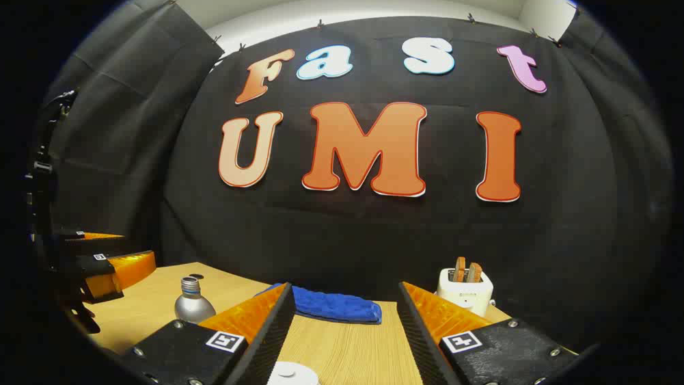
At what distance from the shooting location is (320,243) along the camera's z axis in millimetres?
654

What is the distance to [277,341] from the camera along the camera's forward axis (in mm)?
92

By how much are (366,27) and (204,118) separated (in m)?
0.940

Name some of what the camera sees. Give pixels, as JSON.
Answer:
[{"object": "white teacup lid", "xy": [292, 379]}]

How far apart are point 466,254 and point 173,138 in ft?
4.527

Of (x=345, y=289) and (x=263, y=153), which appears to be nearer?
(x=345, y=289)

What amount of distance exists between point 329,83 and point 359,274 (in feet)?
2.466

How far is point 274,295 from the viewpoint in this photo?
0.126m

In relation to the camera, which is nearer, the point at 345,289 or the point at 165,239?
the point at 345,289

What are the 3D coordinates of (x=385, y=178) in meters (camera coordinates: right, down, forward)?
(0.122, -0.046, 0.605)

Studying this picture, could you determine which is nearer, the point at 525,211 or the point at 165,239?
the point at 525,211

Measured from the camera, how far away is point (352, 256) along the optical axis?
2.055 feet

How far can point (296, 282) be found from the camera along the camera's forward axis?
0.661 metres

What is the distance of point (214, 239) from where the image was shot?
0.752 meters

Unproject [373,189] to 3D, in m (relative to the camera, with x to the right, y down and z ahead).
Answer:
(0.090, -0.009, 0.616)

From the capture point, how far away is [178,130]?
34.38 inches

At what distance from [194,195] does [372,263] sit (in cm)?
82.1

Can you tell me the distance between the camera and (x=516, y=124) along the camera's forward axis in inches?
18.23
